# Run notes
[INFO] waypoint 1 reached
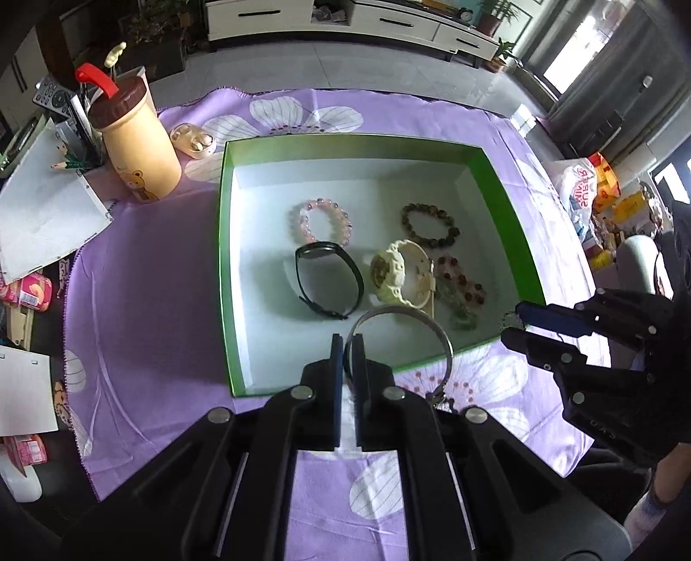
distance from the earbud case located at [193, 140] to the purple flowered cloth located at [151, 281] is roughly 0.178 metres
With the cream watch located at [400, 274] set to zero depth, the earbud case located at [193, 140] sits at 0.040 metres.
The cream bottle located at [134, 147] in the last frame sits 0.170 metres from the camera.
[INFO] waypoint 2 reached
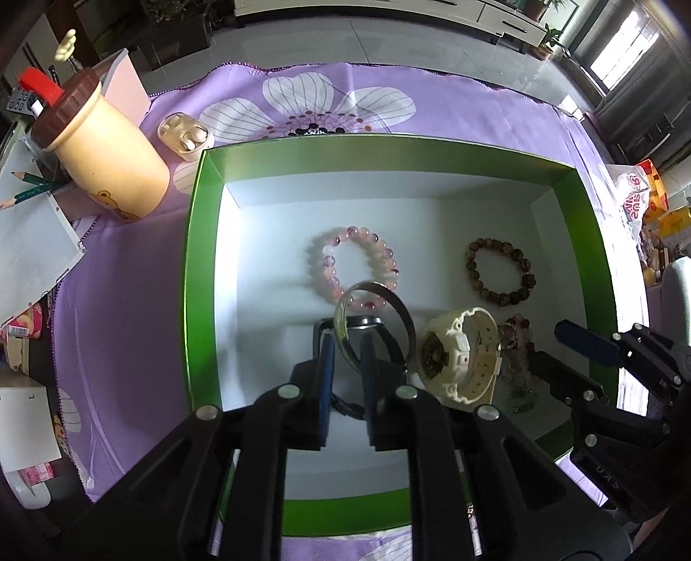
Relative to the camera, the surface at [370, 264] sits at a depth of 0.187 metres.
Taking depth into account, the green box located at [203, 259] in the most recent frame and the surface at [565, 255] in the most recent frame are 0.275 metres apart.
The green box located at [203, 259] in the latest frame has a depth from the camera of 0.125 metres.
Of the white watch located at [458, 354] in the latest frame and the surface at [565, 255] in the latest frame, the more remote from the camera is the surface at [565, 255] in the latest frame.
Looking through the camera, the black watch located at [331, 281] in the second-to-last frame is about 0.248 metres away.
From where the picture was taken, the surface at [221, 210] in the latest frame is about 0.152 metres away.
